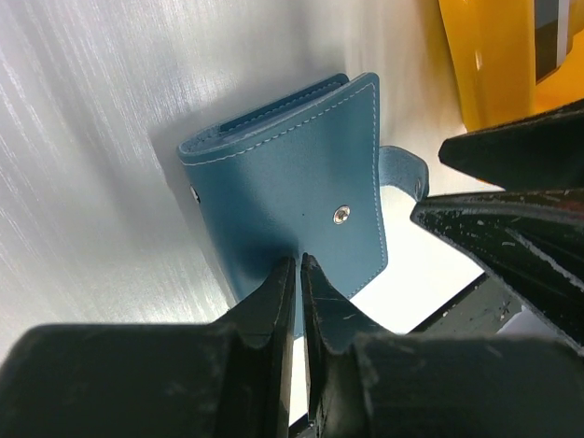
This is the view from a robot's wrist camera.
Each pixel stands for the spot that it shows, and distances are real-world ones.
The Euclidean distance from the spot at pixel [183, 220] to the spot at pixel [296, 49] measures 0.07 meters.
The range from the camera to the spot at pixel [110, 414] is 0.03 meters.
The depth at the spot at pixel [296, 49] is 0.13 meters.
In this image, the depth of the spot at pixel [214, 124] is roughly 0.12 meters.
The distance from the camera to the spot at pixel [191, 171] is 0.11 meters.
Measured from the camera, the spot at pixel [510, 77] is 0.15 meters away.
